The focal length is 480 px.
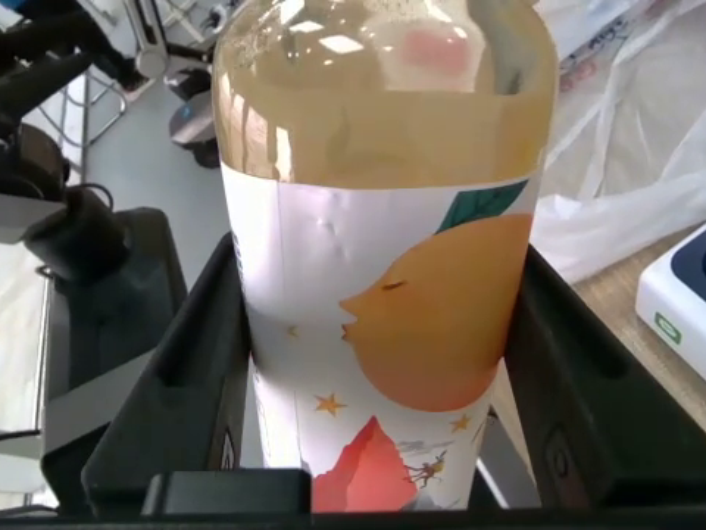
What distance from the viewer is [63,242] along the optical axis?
443 millimetres

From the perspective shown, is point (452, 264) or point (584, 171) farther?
point (584, 171)

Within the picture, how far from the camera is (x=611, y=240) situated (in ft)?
0.928

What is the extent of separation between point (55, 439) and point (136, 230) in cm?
22.9

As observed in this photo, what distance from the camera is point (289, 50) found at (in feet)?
0.234

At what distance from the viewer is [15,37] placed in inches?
14.71

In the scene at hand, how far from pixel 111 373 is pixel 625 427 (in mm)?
441

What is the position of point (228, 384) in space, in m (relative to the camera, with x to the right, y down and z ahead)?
(-0.022, 0.021, 0.083)

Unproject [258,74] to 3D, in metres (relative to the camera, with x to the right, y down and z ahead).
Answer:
(-0.015, -0.029, 0.072)

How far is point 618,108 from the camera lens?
1.261 ft

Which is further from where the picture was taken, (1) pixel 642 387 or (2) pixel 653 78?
(2) pixel 653 78

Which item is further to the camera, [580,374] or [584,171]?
[584,171]

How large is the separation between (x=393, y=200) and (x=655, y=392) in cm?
5.1

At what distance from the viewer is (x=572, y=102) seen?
0.399 m

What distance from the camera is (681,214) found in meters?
0.284

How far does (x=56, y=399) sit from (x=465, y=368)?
45.3cm

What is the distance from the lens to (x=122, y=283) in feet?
1.592

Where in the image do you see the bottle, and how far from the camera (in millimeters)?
(389, 252), 76 millimeters
